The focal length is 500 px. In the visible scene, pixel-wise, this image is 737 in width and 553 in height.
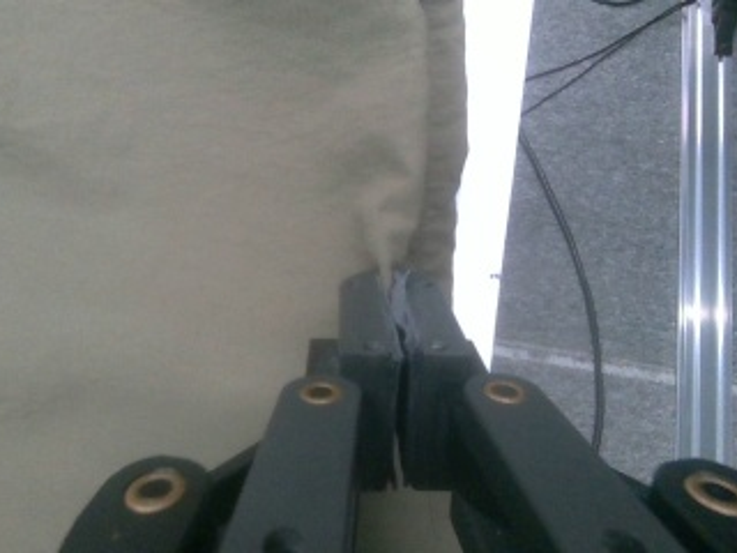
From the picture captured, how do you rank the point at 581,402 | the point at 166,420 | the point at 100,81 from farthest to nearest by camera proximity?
the point at 581,402 > the point at 100,81 > the point at 166,420

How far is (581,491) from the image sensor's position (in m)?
0.053

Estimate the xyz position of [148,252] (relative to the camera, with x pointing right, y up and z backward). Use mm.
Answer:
(-70, 8, -155)

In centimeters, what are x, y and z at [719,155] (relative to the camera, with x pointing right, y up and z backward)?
(64.6, 22.3, -95.6)

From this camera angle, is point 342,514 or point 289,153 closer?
point 342,514

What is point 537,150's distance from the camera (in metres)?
0.925

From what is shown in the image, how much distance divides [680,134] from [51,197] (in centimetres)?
107.8

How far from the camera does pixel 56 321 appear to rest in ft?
0.479

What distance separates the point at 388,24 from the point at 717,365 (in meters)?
0.963

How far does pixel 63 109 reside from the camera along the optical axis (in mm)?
159

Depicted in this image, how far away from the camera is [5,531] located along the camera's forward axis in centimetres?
12.9

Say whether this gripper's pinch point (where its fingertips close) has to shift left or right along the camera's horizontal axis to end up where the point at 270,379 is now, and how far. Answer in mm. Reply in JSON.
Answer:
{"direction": "left", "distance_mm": 31}

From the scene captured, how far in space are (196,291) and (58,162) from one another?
6.4cm

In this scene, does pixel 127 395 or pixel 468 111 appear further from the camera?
pixel 468 111

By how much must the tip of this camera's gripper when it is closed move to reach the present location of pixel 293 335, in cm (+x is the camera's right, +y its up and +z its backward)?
(-2.5, -1.1, -3.5)

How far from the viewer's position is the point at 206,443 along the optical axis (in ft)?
0.446

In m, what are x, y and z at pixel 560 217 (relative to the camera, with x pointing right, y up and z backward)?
(0.340, 0.104, -0.908)

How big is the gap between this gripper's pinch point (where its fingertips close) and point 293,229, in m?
0.057

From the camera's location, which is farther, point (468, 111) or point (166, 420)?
point (468, 111)

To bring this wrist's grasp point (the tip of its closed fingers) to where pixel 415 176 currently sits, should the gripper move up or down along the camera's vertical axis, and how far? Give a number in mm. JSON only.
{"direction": "up", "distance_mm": 38}

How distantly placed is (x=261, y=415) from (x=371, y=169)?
0.083 metres

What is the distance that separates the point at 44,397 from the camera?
13.7 cm

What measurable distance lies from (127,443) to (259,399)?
0.038m

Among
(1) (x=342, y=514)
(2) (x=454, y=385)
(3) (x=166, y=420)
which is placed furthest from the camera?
(3) (x=166, y=420)

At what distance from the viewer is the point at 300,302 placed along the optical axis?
5.91 inches

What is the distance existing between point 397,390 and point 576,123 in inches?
38.85

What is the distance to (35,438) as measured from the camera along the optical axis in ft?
0.438
